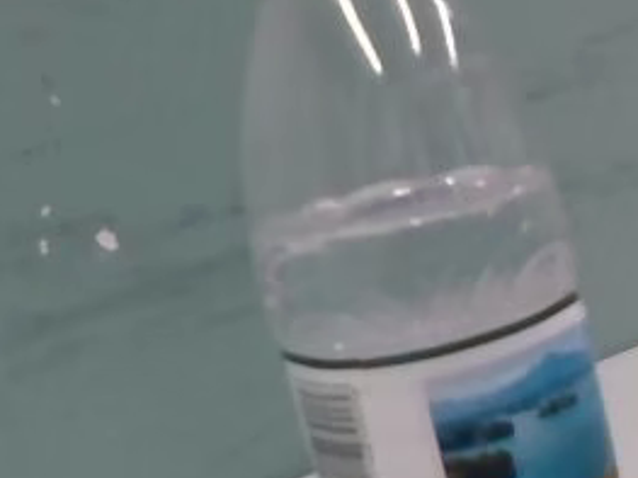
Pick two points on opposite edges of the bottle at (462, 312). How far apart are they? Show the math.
True size ≈ 6.0 cm
Edges: (282, 359), (575, 283)
Size in pixels = √((575 - 282)² + (359 - 283)²) = 303 px
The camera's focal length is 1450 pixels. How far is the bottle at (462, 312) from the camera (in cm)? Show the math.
Distance from the camera = focal length × true size / size in pixels = 1450 × 6.0 / 303 = 28.7 cm
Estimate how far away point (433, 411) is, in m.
0.286
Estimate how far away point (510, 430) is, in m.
0.285
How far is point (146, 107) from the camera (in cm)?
57.6
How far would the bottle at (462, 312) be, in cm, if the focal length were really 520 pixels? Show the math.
Distance from the camera = focal length × true size / size in pixels = 520 × 6.0 / 303 = 10.3 cm
